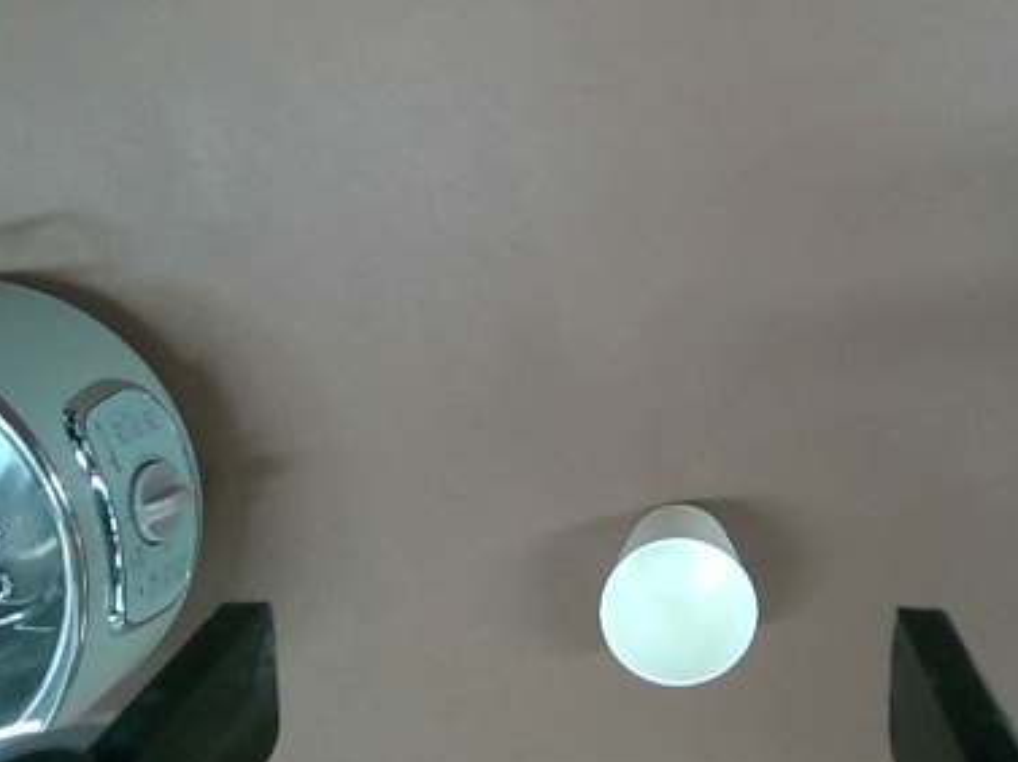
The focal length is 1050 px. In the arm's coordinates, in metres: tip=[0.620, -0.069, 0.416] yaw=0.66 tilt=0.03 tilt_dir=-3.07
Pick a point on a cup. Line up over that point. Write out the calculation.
Cup: at (679, 609)
Going straight down, the gripper lands at: (650, 325)
Error right in the picture ≈ 0.014 m
Error up in the picture ≈ -0.126 m
Picture right, in the arm's axes = (cos(yaw), sin(yaw)) = (cos(0.66), sin(0.66)) = (0.790, 0.613)
Picture up, in the arm's axes = (-sin(yaw), cos(yaw)) = (-0.613, 0.790)
Move = error right * picture right + error up * picture up = 0.014 * (0.790, 0.613) + (-0.126) * (-0.613, 0.790) = (0.088, -0.091) m
Target = tip + move = (0.620, -0.069) + (0.088, -0.091) = (0.708, -0.160) m
Distance to move = sqrt(0.088^2 + (-0.091)^2) = 0.127 m
Lined up already (within 0.02 m)? 0.127 >= 0.02, so no
